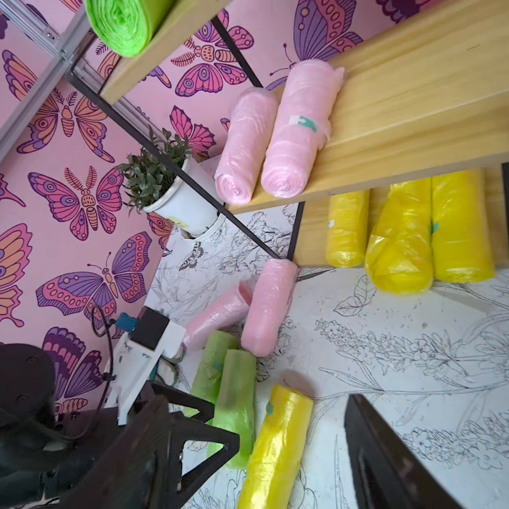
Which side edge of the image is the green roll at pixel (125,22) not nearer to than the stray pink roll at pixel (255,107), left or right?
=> right
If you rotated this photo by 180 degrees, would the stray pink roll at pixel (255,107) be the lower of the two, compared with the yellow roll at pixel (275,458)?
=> yes
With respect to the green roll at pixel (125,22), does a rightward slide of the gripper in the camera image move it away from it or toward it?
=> away from it
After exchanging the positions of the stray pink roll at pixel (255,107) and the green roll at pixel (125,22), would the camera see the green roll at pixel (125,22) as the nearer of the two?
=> no
